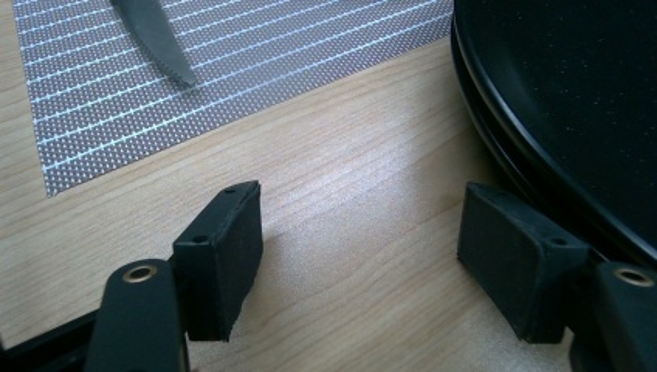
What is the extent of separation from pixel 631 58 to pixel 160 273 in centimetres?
16.7

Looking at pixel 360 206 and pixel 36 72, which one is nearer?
pixel 360 206

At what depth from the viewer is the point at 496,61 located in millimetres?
109

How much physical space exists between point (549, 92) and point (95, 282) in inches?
6.15

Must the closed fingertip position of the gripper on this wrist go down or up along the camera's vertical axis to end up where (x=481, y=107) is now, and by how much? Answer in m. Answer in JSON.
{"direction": "up", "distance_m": 0.030}

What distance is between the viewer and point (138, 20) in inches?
6.09

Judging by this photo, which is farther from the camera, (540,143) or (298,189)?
(298,189)

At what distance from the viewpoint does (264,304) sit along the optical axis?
0.098 metres

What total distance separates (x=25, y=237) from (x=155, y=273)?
79mm

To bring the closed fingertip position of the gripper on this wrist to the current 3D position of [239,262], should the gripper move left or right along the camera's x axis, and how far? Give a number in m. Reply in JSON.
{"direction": "left", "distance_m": 0.030}

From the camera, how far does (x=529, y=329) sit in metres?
0.067

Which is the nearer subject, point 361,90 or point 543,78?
point 543,78

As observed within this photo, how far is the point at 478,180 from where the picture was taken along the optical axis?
11.9cm

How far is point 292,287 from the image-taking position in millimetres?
100

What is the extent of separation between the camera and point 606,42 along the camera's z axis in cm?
12.6

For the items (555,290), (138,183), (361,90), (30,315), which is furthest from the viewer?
(361,90)

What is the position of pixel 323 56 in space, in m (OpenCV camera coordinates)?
(-0.003, -0.059, 0.151)

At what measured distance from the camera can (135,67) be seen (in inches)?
5.77

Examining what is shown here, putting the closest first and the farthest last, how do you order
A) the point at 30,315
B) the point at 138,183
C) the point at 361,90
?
1. the point at 30,315
2. the point at 138,183
3. the point at 361,90

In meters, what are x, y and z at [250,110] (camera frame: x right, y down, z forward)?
(-0.032, -0.031, 0.134)

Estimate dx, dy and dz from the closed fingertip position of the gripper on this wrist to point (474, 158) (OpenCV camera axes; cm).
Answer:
(4.4, -1.8, 1.0)

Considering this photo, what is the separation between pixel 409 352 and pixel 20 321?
10.9 centimetres

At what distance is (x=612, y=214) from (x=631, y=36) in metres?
0.104

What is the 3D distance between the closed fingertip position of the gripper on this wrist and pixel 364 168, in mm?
17

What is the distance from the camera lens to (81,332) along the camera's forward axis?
2.30 inches

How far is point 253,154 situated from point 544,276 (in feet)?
0.316

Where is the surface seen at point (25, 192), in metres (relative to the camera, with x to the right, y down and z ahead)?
(-0.105, 0.002, 0.115)
